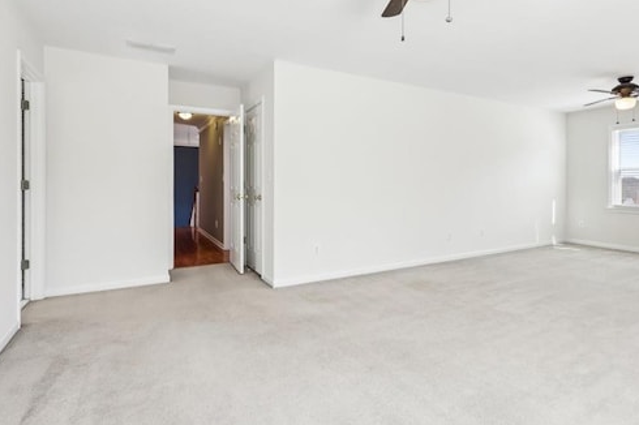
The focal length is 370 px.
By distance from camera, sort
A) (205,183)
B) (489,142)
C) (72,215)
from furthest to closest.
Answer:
(205,183) → (489,142) → (72,215)

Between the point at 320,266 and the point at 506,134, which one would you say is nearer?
the point at 320,266

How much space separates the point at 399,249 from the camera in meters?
5.07

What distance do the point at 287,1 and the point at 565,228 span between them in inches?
276

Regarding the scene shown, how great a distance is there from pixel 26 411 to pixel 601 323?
3985mm

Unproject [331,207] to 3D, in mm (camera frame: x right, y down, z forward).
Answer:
(164, -65, 4529)

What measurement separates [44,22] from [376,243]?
404 cm

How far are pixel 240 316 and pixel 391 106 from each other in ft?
10.7

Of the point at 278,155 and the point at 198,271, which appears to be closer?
the point at 278,155

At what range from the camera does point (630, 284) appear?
418 cm

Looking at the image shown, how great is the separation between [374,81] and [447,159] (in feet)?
5.54

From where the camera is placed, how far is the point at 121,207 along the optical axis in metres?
4.23

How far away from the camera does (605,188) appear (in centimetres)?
647

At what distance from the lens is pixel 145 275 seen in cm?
438

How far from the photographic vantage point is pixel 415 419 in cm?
187

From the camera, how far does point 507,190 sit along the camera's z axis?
620 cm

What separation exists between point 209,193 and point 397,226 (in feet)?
14.0

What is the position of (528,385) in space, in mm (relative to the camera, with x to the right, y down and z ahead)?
(1223, 1001, 2146)

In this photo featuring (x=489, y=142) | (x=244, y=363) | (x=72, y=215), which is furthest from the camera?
(x=489, y=142)

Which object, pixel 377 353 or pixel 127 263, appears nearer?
pixel 377 353

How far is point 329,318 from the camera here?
3264 mm

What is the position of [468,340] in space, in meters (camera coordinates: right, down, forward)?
(1.12, 0.95, 2.76)

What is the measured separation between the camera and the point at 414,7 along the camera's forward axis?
2.77m
